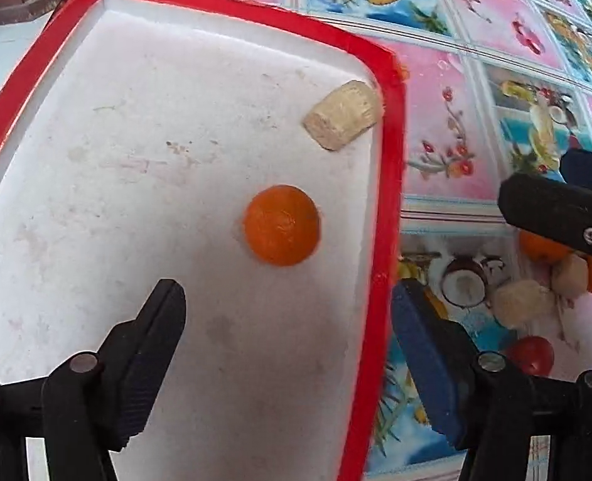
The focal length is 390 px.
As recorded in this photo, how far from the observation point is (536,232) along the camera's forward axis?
106mm

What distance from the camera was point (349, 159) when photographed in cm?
21.0

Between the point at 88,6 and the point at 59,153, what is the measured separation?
0.100 m

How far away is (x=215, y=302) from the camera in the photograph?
17.0cm

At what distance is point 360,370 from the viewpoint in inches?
6.46

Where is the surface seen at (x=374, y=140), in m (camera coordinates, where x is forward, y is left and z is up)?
(0.214, -0.045, 0.056)

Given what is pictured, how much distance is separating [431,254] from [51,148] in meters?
0.213

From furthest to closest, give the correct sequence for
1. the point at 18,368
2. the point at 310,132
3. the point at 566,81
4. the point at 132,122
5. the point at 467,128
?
the point at 566,81
the point at 467,128
the point at 310,132
the point at 132,122
the point at 18,368

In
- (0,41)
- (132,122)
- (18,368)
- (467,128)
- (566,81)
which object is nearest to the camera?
(18,368)

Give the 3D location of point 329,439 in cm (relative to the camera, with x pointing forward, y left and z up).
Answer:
(16.3, -1.6, -9.3)

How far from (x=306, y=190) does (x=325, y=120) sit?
0.123ft

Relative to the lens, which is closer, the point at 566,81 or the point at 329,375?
the point at 329,375

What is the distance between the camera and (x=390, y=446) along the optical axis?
17.0cm

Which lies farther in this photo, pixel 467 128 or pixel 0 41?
pixel 0 41

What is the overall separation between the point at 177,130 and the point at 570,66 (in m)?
0.394

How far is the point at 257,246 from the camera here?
0.560ft

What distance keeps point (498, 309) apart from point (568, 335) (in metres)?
0.073

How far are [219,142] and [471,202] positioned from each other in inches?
6.10

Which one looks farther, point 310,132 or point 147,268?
point 310,132

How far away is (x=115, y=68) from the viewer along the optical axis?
0.191 metres

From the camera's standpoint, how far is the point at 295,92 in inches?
8.49

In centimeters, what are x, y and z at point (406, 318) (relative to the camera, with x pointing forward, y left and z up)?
(10.5, -3.1, -2.2)

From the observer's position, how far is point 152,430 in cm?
14.6
